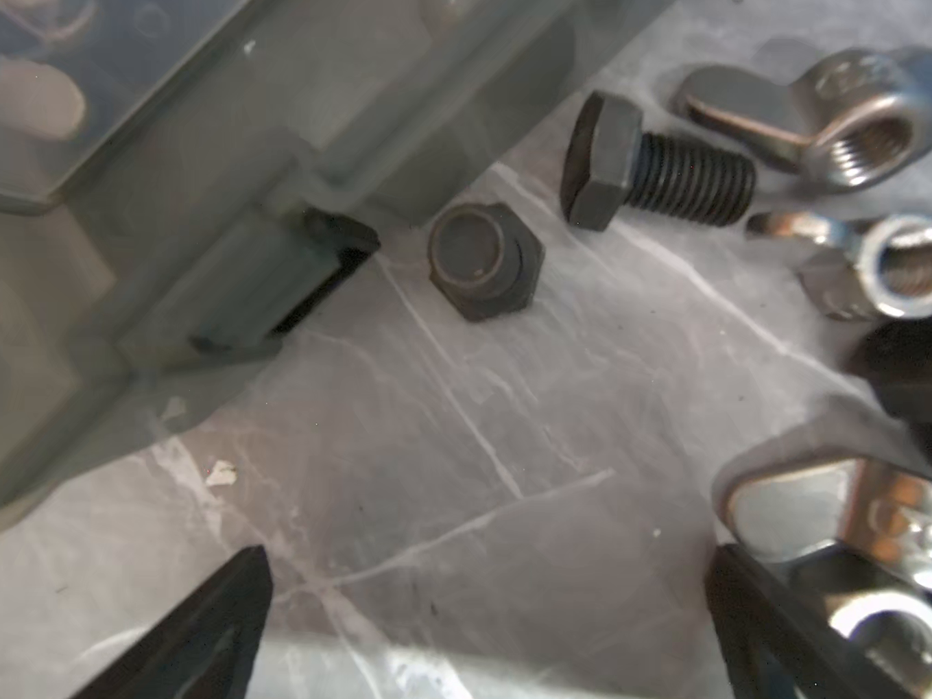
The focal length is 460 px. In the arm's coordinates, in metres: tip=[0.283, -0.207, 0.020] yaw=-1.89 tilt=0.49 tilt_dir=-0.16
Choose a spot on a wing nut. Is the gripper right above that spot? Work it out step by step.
Wing nut: at (882, 584)
Going straight down, the gripper lands at: (490, 554)
Gap right in the picture ≈ 0.074 m
Gap up in the picture ≈ 0.002 m
Picture right, in the arm's axes = (cos(yaw), sin(yaw)) = (cos(-1.89), sin(-1.89)) = (-0.314, -0.949)
Picture up, in the arm's axes = (-sin(yaw), cos(yaw)) = (0.949, -0.314)
Move = gap right × picture right + gap up × picture up = 0.074 × (-0.314, -0.949) + 0.002 × (0.949, -0.314) = (-0.021, -0.071) m
Goal = tip + move = (0.283, -0.207) + (-0.021, -0.071) = (0.262, -0.278) m
Length of the move = √((-0.021)² + (-0.071)²) = 0.074 m
Lined up (within 0.02 m)? 0.074 ≥ 0.02, so no
